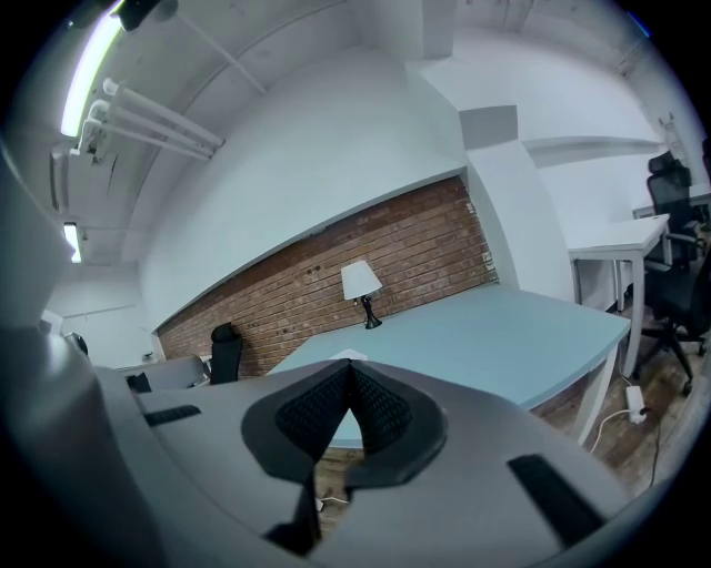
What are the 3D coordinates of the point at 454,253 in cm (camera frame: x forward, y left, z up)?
(88.9, -59.2, 15.0)

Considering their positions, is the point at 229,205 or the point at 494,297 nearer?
the point at 494,297

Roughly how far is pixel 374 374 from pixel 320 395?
3.1 centimetres

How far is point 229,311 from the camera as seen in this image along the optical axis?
1.395 meters

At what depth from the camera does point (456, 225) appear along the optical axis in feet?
2.875

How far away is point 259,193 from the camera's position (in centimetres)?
104.6

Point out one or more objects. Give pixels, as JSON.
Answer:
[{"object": "holder", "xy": [347, 356]}]

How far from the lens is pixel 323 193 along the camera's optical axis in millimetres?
923

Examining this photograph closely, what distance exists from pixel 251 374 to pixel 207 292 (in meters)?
0.925

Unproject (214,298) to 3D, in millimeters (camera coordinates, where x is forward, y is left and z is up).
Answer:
(1455, 1443, -209)

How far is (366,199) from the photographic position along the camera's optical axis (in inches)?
34.10

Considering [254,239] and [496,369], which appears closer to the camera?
[496,369]

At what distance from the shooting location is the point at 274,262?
120.7cm

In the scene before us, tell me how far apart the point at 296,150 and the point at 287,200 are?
37.5cm

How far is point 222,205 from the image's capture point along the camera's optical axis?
1.164 meters

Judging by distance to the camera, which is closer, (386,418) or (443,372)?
(386,418)

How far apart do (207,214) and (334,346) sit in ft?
5.448

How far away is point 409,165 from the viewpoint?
792 millimetres
